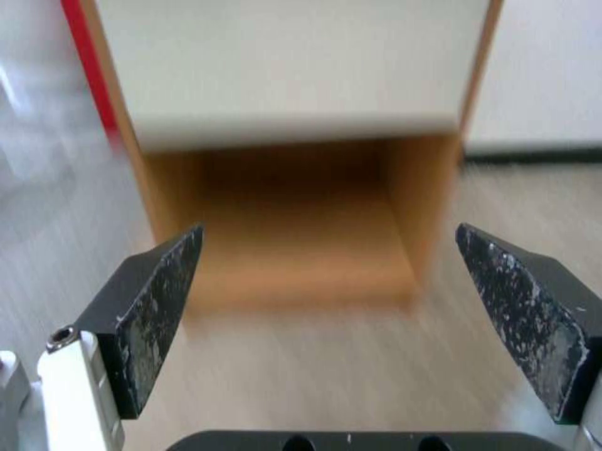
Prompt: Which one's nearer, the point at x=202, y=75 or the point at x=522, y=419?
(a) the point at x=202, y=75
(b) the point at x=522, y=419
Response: (a) the point at x=202, y=75

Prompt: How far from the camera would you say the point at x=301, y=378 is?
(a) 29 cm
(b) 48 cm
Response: (b) 48 cm

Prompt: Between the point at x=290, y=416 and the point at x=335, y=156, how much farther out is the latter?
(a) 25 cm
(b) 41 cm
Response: (a) 25 cm

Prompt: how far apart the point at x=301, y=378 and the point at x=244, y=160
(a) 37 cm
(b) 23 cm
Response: (a) 37 cm

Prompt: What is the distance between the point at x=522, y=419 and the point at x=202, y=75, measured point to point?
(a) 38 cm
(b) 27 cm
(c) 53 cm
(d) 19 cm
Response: (c) 53 cm

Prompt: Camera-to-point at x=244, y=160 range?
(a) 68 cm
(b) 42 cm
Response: (a) 68 cm

